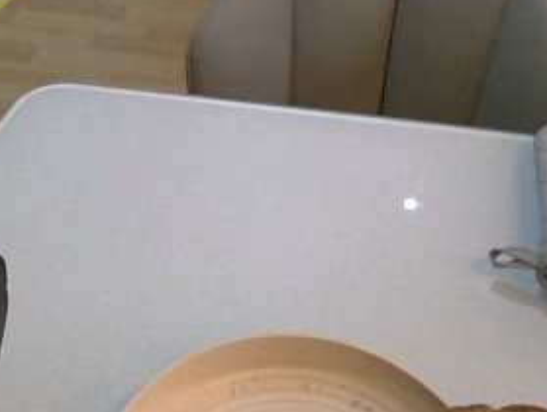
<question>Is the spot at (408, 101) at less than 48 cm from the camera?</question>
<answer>No</answer>
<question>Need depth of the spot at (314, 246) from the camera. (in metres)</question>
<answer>0.65 m</answer>
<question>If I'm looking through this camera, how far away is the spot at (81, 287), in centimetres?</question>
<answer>60 cm</answer>
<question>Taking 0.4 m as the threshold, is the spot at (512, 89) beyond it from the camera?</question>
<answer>Yes</answer>
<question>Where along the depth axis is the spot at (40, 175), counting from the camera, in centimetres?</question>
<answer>71 cm</answer>
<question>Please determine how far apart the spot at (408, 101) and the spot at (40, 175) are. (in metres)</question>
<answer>0.45 m</answer>
